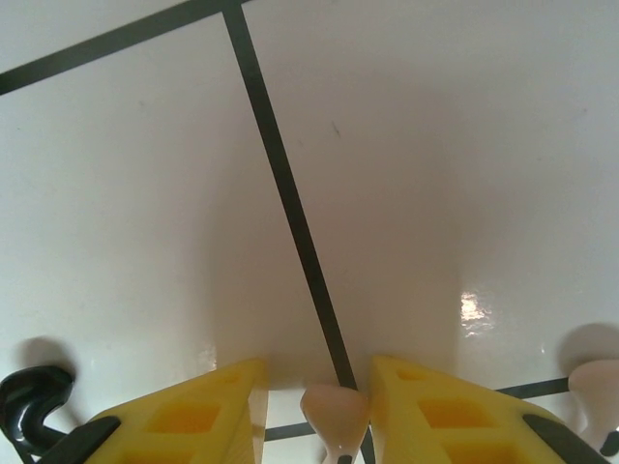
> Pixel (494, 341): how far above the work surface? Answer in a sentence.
It's 0 mm up.
